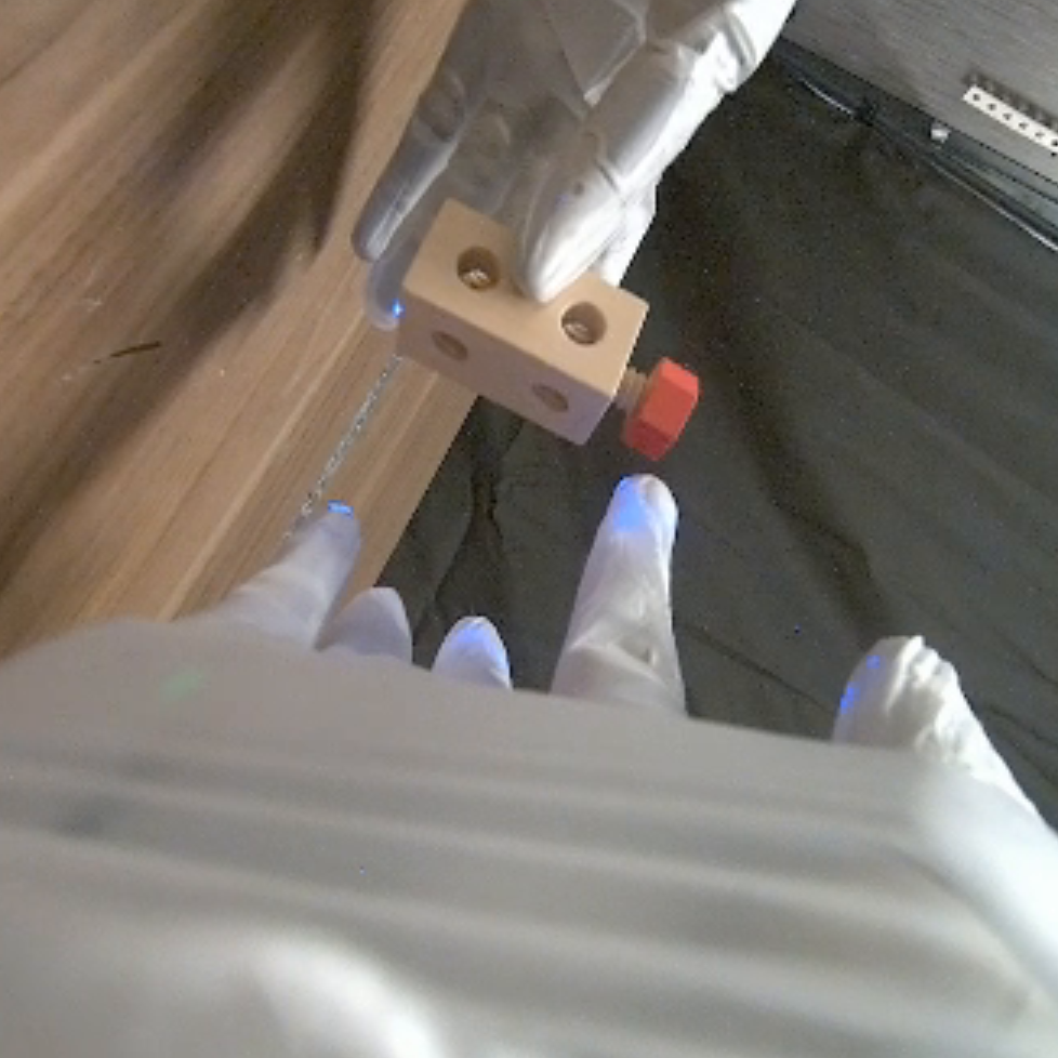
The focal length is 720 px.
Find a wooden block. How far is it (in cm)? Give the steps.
Pixel: (527, 332)
Endpoints: (412, 269), (620, 377)
Span in pixels = √((620 − 412)² + (377 − 269)²) = 234 px
Real span ≈ 6.3 cm
Distance from the camera = focal length × real span ÷ span in pixels = 720 × 6.3 ÷ 234 = 19.4 cm
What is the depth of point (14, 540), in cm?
19.8
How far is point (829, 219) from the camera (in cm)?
92.9
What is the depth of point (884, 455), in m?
0.826
